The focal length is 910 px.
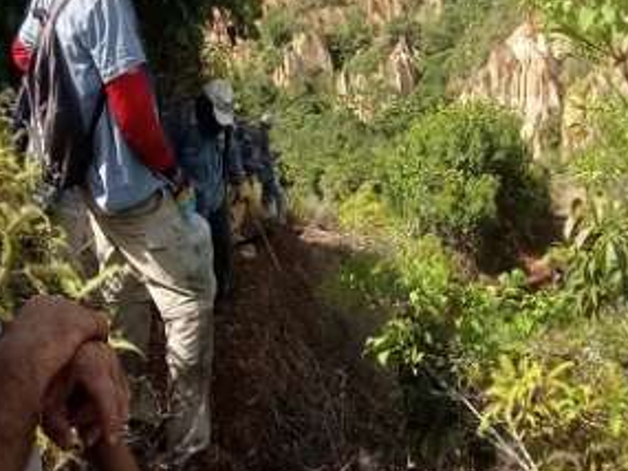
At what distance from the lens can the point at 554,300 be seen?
3.53 metres

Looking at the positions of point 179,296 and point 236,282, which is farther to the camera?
point 236,282

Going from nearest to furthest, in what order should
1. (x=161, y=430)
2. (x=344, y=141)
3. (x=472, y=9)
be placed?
(x=161, y=430) → (x=344, y=141) → (x=472, y=9)

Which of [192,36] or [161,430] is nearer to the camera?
[161,430]

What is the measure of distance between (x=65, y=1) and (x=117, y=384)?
230 cm

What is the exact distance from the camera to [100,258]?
3638 mm

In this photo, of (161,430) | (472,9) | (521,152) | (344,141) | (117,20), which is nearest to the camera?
(117,20)

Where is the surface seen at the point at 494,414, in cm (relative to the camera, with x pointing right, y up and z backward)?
(84, -83, -425)

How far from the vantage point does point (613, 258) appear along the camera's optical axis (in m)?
3.08

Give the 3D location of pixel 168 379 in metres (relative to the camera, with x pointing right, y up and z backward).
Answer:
(-0.61, -0.60, -3.85)

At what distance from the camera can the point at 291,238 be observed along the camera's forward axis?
6958 millimetres

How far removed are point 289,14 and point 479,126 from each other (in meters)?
29.0

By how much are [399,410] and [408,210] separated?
14.0 meters

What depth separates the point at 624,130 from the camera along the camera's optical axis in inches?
129

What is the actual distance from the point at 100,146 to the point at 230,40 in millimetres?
2663

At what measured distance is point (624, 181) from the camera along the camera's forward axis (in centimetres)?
350

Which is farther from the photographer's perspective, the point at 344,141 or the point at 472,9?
the point at 472,9

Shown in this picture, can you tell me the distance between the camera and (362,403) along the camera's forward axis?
17.7 feet

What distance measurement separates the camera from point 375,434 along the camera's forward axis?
4.93m

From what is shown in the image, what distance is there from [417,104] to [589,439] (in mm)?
31814

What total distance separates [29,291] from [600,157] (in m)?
2.06

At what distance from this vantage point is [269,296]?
5.75 meters

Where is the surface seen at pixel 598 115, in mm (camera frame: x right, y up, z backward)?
(1065, 452, -3406)
